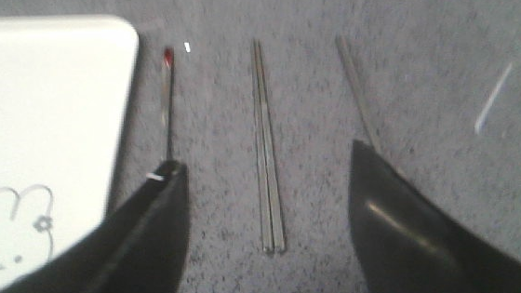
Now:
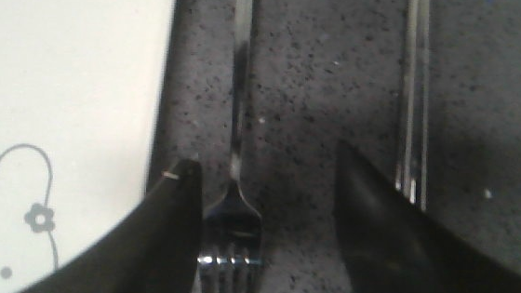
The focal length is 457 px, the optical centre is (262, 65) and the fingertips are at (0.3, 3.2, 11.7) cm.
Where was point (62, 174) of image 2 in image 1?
[58, 197]
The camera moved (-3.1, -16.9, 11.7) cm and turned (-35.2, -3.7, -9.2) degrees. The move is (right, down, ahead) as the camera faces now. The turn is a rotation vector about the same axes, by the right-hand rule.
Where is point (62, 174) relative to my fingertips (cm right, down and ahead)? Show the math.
Same point in image 1: (58, 197)
Lens distortion: small
Without the rotation = (58, 197) rotated by (35.2, 3.7, 9.2) degrees = (91, -125)
Parallax in y = -125 − 174 = -299 px
Pixels from centre = -125 − 65 = -190 px
Depth = (focal length × move down − pixels from centre × move ahead) / parallax = (457 × (-16.9) − (-190) × 11.7) / (-299) = (-7723.3 − (-2223)) / (-299) = -5500.3 / (-299) = 18.4 cm
Right of the camera = (x − centre x) × depth / focal length = (62 − 262) × 18.4 / 457 = -8.1 cm
Down from the camera = (y − centre y) × depth / focal length = (174 − 65) × 18.4 / 457 = 4.4 cm
From the fingertips = (right, down, depth) − fingertips = (-8.1, 4.4, 18.4) − (0.3, 3.2, 11.7) = (-8.4, 1.2, 6.7) cm
Between the fingers? no
